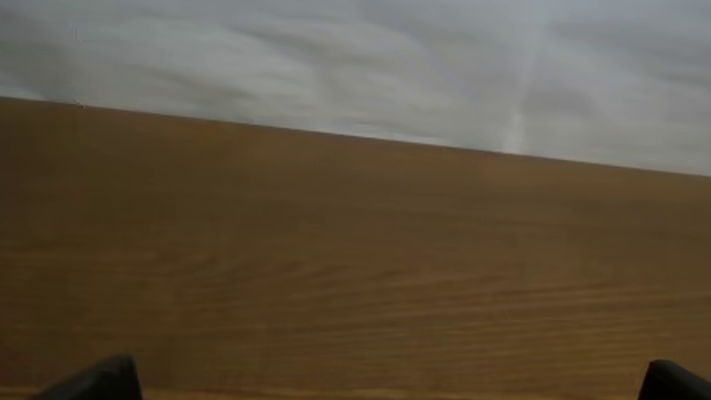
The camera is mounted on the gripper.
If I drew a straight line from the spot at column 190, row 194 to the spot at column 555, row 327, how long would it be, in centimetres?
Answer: around 32.9 cm
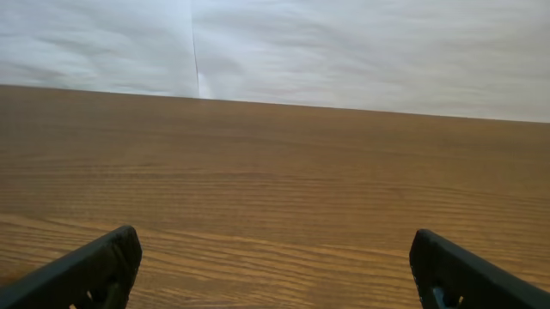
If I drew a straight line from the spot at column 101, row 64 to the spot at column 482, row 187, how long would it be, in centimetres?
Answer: around 76.2 cm
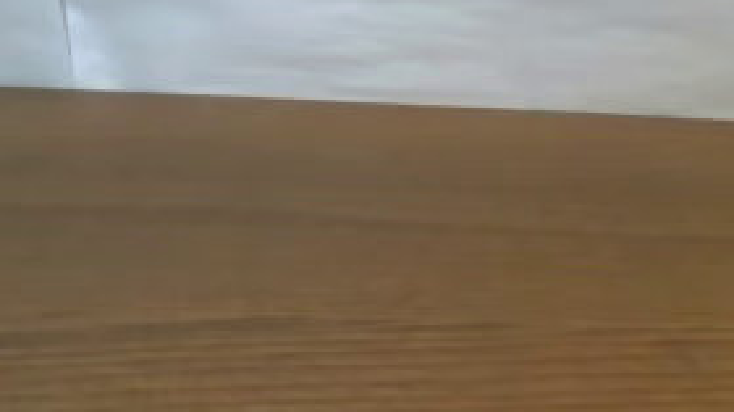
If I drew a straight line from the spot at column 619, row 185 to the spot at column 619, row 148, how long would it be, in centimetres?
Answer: around 5.8 cm
